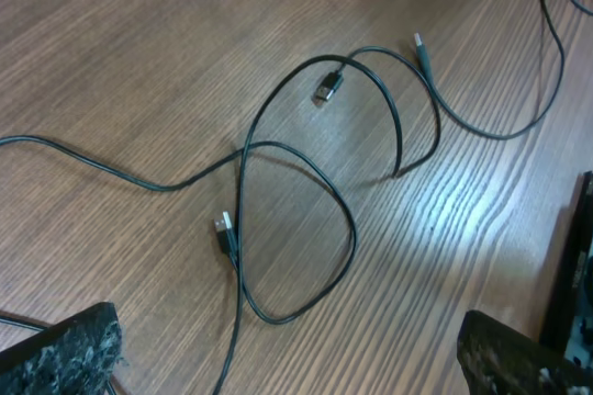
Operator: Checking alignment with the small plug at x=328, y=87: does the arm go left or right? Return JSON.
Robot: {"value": "right"}
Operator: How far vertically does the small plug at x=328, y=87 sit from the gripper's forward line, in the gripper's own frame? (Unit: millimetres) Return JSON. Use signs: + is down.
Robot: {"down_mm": -22}
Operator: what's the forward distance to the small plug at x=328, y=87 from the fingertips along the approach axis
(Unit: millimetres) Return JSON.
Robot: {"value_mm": 259}
